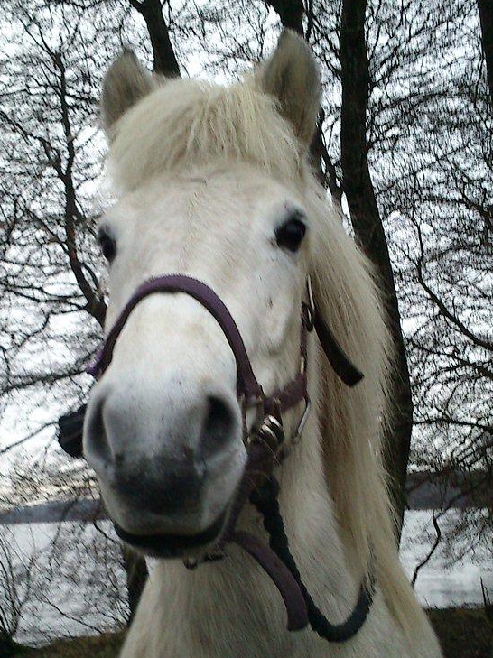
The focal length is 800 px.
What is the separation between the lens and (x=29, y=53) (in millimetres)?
10290

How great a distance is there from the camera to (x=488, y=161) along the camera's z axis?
8459 mm

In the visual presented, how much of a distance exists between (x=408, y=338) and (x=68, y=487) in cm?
644

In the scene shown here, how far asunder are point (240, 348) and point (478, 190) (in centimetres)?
739

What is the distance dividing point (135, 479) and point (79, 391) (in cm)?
1093

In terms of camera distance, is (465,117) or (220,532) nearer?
(220,532)

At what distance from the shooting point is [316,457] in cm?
227

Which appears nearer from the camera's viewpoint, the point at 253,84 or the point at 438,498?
the point at 253,84

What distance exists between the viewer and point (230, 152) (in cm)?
209

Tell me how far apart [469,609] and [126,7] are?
32.5 ft

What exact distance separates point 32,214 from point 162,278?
8.07 metres

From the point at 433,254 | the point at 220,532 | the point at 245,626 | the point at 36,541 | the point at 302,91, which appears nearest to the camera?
the point at 220,532

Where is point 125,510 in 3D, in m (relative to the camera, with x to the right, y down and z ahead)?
(-0.21, 0.32, 1.39)

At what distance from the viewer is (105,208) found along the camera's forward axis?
8.59 ft

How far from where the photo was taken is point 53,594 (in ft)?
49.5

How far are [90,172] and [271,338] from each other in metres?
9.21

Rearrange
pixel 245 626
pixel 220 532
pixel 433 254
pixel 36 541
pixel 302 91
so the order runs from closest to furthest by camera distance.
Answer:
pixel 220 532
pixel 245 626
pixel 302 91
pixel 433 254
pixel 36 541

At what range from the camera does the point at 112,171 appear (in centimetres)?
224

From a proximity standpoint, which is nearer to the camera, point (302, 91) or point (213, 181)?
point (213, 181)

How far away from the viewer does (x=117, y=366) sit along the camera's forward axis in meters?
1.44

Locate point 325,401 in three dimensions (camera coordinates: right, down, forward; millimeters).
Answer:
(242, 222, 2464)

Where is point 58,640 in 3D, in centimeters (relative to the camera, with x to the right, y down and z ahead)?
(-328, 542, 1350)

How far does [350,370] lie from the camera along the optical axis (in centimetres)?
229
